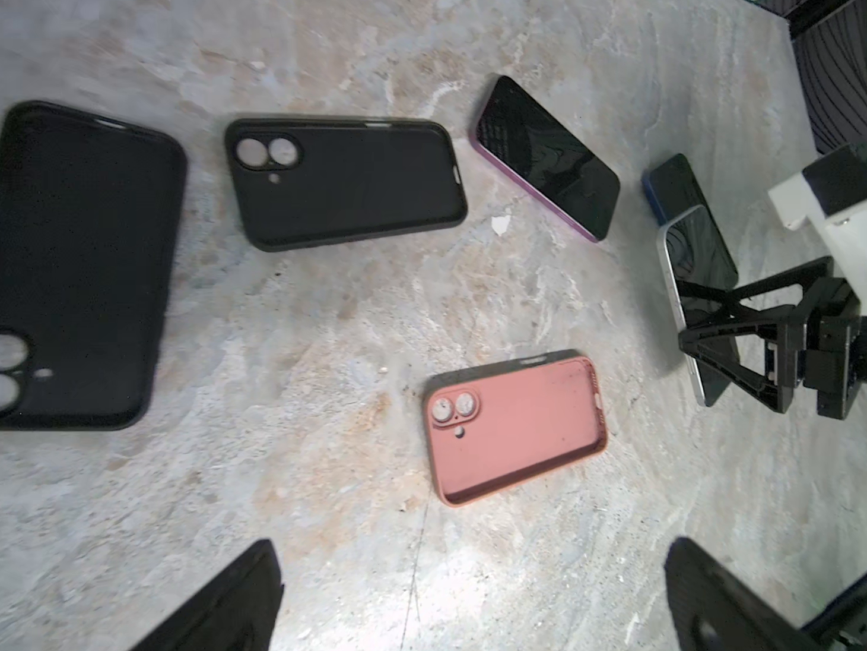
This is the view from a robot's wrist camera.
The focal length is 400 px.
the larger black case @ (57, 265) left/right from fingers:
left by 20.1 cm
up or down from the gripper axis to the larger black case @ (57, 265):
up
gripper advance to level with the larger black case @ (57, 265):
13.1 cm
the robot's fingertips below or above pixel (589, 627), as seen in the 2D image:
above
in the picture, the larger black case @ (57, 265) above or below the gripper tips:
above
